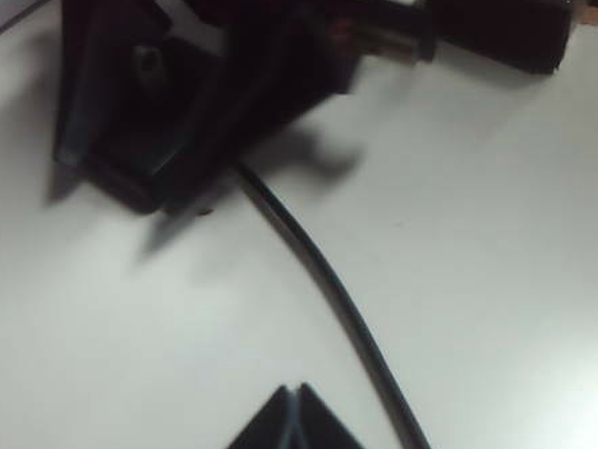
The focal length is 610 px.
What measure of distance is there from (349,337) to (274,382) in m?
0.031

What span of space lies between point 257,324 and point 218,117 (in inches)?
3.04

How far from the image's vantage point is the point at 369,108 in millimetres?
278

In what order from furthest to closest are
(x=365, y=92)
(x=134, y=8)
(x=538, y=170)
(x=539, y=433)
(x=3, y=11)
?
(x=3, y=11) > (x=365, y=92) > (x=538, y=170) > (x=134, y=8) > (x=539, y=433)

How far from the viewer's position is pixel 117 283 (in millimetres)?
235

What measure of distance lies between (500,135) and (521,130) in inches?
0.39

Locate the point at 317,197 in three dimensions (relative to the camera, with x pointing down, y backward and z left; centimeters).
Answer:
(-1.1, -25.3, -0.8)

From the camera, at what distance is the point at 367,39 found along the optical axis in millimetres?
212

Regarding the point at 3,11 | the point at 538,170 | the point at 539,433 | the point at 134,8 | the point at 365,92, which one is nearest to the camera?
the point at 539,433

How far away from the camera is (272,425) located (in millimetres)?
85

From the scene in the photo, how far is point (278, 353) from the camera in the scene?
0.216 metres

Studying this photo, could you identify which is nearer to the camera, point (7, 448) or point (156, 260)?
point (7, 448)

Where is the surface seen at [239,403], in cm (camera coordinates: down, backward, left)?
(6.2, -20.8, 2.1)

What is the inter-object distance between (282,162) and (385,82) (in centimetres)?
6.6

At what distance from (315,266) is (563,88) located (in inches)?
5.72

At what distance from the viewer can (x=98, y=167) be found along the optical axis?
0.821ft

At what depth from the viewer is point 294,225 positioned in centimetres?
24.1

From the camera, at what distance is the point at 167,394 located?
0.693 ft

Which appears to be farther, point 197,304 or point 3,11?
point 3,11

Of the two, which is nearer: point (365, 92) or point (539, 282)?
point (539, 282)

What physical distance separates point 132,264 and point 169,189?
0.034 meters

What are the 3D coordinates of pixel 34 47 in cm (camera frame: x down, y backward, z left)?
(-8.8, -31.1, 13.3)

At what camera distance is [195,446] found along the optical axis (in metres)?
0.201
